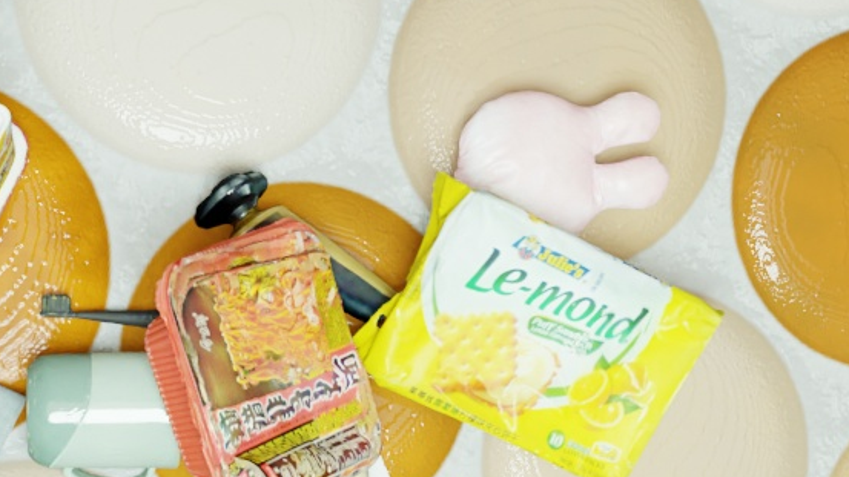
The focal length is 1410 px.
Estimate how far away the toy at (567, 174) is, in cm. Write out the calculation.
Edges: (453, 172), (668, 175)
Physical size: about 16.1 cm
Size in the image = sqrt((668 - 453)^2 + (175 - 172)^2) = 215 px
Depth = focal length * physical size / size in the image = 1410 * 16.1 / 215 = 105.6 cm
